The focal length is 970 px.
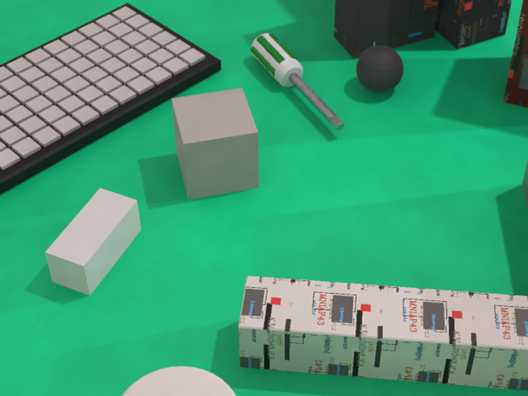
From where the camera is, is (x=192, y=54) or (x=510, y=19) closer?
(x=192, y=54)

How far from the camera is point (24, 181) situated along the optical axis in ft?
2.454

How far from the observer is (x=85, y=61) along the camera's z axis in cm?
83.6

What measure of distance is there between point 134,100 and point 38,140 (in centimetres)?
8.8

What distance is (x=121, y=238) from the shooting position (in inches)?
26.96

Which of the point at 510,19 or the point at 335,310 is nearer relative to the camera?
the point at 335,310

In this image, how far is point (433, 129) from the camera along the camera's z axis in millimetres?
790

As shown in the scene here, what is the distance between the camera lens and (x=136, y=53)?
0.844 meters

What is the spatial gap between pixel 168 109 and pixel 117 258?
6.82 inches

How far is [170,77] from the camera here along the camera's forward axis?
82.2cm

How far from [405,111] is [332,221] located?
145 mm

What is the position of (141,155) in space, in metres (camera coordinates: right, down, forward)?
(-0.097, -0.034, 0.771)

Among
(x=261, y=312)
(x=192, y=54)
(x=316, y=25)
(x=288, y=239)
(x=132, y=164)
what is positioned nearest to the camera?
(x=261, y=312)

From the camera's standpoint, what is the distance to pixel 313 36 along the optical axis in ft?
2.914

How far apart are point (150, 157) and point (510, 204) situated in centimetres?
28.0

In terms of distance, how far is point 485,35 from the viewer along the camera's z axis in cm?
87.3

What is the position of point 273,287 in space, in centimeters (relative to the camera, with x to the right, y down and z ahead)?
(0.6, 5.7, 61.4)
